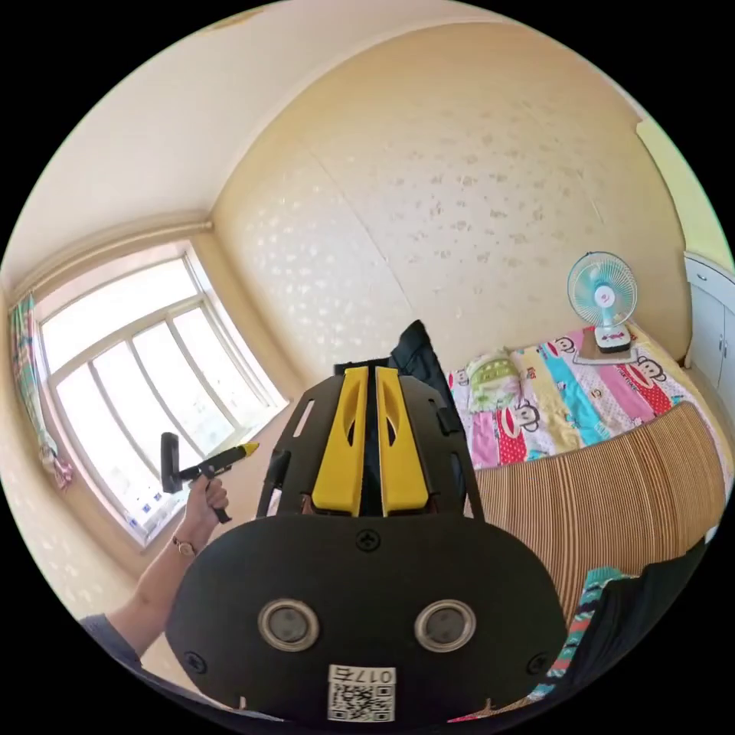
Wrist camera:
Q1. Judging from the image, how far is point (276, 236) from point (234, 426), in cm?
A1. 142.7 cm

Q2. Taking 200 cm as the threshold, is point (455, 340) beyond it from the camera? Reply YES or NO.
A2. NO

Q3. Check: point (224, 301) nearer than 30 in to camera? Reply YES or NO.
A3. NO

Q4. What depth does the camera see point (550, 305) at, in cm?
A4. 77.4 cm

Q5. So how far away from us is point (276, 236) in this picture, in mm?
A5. 1194 mm

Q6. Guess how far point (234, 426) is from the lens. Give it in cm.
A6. 146.6 cm

